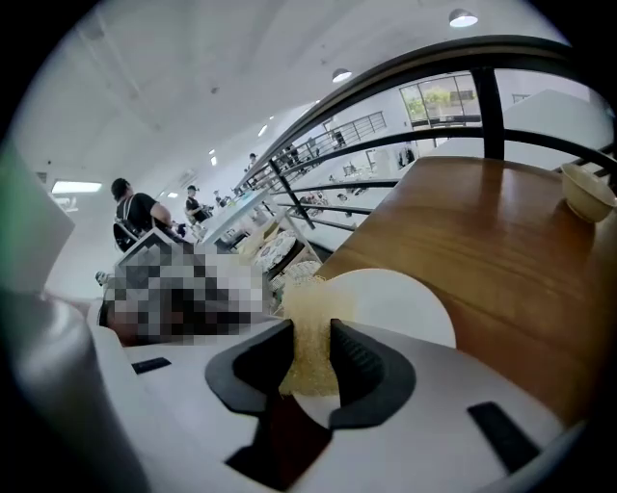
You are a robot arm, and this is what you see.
Determine the distance from the spot at pixel (304, 290) to the yellow sponge near (310, 333).
It comes to 0.035 meters.

If I drew a straight line from the spot at pixel (321, 293) to the spot at pixel (445, 272), how long would it be?
About 0.131 meters apart.

Which of the spot at pixel (304, 290) and the spot at pixel (309, 270) is at the greater distance from the camera?
The spot at pixel (309, 270), it's more distant.

Tell me which of the spot at pixel (389, 181) and the yellow sponge near (310, 333) is more distant from the lens.
That's the spot at pixel (389, 181).

How distant is the spot at pixel (231, 218) from the spot at pixel (309, 270)?
About 0.907 meters, straight-line.

the spot at pixel (321, 293) vs the spot at pixel (315, 174), which is further away
It's the spot at pixel (315, 174).

Which is farther out, the spot at pixel (231, 218) or the spot at pixel (445, 272)?
The more distant is the spot at pixel (231, 218).

Straight-line distance, the spot at pixel (315, 174) to the spot at pixel (389, 181)?
Just about 4.413 meters.

